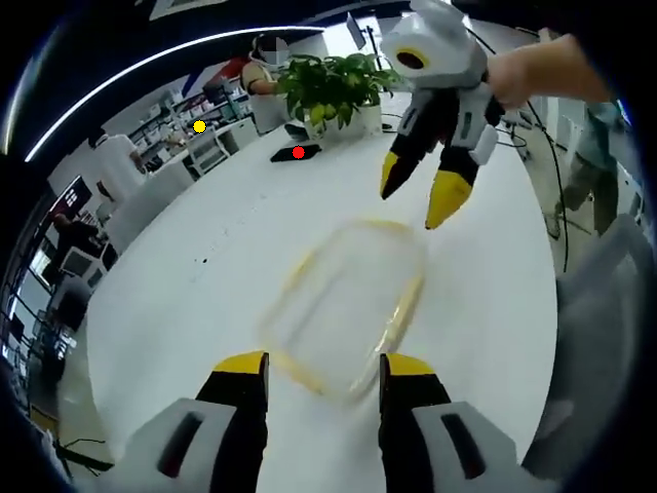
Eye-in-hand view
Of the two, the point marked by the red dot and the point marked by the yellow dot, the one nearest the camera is the point marked by the red dot.
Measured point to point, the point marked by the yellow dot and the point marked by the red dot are 4646 mm apart.
